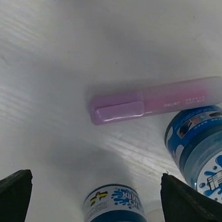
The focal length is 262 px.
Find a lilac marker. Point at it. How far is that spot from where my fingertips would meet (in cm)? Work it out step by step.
Where the fingertips would meet: at (94, 177), depth ≈ 14.9 cm
Lilac marker: at (157, 101), depth ≈ 22.1 cm
Forward = object depth - fingertip depth = 22.1 - 14.9 = 7.2 cm
Right of the fingertips ≈ 5.0 cm
Down from the fingertips ≈ -5.7 cm
Distance = sqrt(forward^2 + right^2 + down^2) = sqrt(7.2^2 + 5.0^2 + (-5.7)^2) = 10.5 cm
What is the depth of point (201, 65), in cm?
22.1
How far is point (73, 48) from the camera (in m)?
0.203
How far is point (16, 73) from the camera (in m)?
0.208
